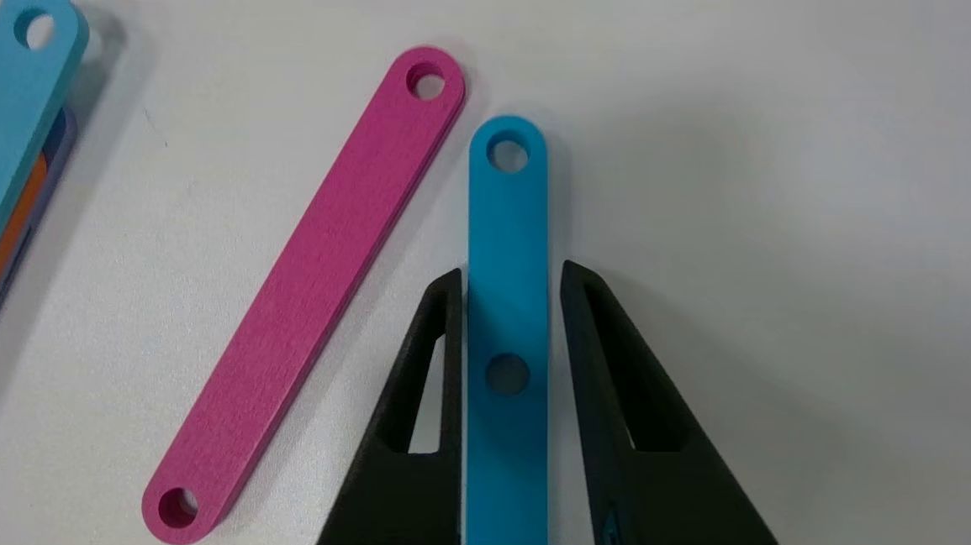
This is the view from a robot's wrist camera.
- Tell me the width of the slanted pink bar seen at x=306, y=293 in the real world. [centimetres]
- 1.9 cm
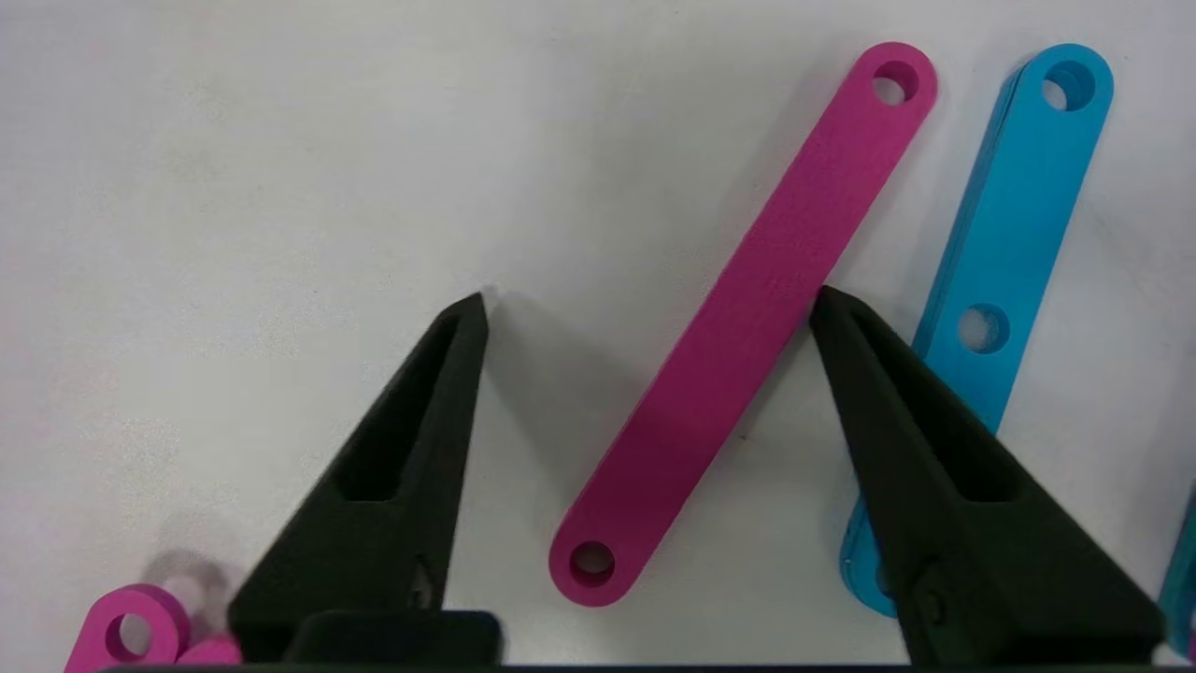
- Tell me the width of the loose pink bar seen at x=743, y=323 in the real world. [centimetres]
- 1.8 cm
